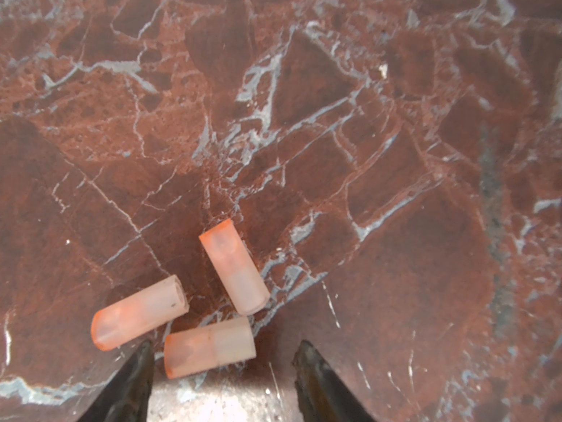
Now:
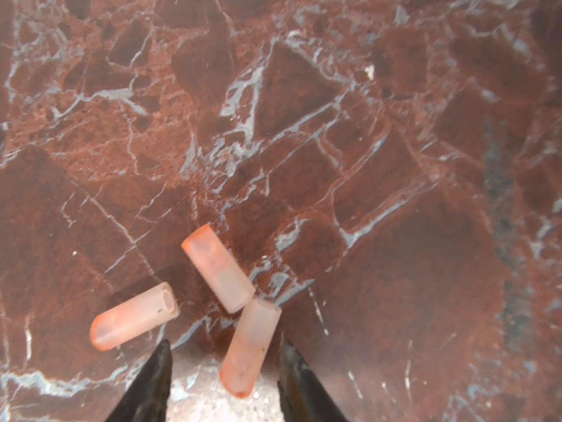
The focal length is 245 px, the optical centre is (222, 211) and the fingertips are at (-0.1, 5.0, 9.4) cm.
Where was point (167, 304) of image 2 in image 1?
[180, 299]
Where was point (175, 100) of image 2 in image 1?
[188, 79]
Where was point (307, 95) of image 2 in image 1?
[325, 87]
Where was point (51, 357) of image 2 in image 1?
[36, 361]
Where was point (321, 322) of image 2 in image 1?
[333, 315]
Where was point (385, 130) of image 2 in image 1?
[396, 128]
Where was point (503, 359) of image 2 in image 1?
[491, 345]
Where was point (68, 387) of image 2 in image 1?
[57, 394]
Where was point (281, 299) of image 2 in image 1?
[295, 292]
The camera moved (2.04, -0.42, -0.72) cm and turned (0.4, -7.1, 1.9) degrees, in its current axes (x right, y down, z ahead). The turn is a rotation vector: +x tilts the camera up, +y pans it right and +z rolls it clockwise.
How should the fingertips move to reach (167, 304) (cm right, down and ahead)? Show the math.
Match in image 1: (180, 299)
Lens distortion: small
Without the rotation = (180, 299) rotated by (-0.4, 7.1, -1.9) degrees = (214, 301)
Disparity in x = 214 - 167 = 47 px
Pixels from centre = 214 - 222 = -8 px
Depth = (focal length * move right - pixels from centre * move ahead) / disparity = (245 * 2.04 - (-8) * (-0.72)) / 47 = (499.8 - 5.76) / 47 = 494.04 / 47 = 10.5 cm
Right of the camera ~ -2.3 cm
Down from the camera ~ 3.7 cm
Offset = (right, down, depth) - fingertips = (-2.3, 3.7, 10.5) - (-0.1, 5.0, 9.4) = (-2.2, -1.3, 1.1) cm
Between the fingers? no
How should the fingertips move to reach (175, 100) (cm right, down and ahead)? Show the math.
Match in image 1: (188, 79)
Lens distortion: small
Without the rotation = (188, 79) rotated by (-0.4, 7.1, -1.9) degrees = (214, 83)
Disparity in x = 214 - 175 = 39 px
Pixels from centre = 214 - 222 = -8 px
Depth = (focal length * move right - pixels from centre * move ahead) / disparity = (245 * 2.04 - (-8) * (-0.72)) / 39 = (499.8 - 5.76) / 39 = 494.04 / 39 = 12.7 cm
Right of the camera ~ -2.4 cm
Down from the camera ~ -5.4 cm
Offset = (right, down, depth) - fingertips = (-2.4, -5.4, 12.7) - (-0.1, 5.0, 9.4) = (-2.3, -10.4, 3.3) cm
Between the fingers? no
